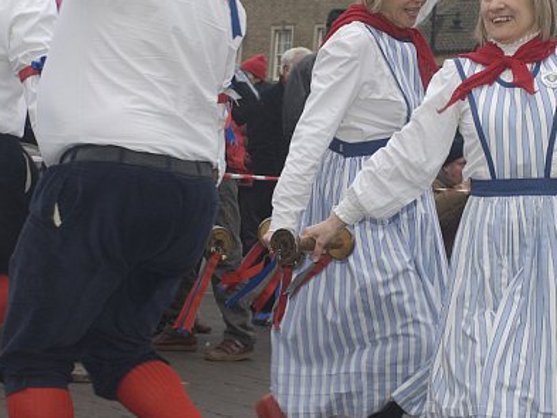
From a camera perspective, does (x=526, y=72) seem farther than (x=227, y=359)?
No

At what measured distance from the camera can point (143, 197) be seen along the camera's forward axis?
4349mm

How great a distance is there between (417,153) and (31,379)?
1375 millimetres

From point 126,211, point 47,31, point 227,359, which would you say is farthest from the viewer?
point 227,359

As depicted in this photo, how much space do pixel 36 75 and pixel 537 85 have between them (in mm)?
1679

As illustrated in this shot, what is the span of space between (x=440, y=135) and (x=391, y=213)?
1.00 ft

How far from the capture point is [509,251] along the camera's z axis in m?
4.74

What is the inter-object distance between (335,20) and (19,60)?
5.65ft

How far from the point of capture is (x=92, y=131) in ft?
14.2

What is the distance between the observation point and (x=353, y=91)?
5567mm

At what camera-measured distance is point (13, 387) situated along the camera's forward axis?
4.50 meters

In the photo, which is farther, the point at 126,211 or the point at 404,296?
the point at 404,296

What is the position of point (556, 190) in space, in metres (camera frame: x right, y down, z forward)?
(0.86, -0.06, 4.79)

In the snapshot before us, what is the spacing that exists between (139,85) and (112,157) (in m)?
0.22

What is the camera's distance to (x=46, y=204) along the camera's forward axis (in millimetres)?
4394

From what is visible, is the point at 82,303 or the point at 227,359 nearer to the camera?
the point at 82,303

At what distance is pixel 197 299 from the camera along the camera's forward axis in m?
5.60

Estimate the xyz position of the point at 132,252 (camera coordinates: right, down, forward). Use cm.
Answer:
(-41, 12, 444)

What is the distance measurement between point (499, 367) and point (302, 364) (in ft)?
3.74

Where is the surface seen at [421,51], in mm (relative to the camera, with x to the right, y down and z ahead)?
(543, -597, 5881)

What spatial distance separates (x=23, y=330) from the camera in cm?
440

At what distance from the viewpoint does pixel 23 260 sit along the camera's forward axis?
4415mm

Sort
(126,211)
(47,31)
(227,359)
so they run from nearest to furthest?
1. (126,211)
2. (47,31)
3. (227,359)
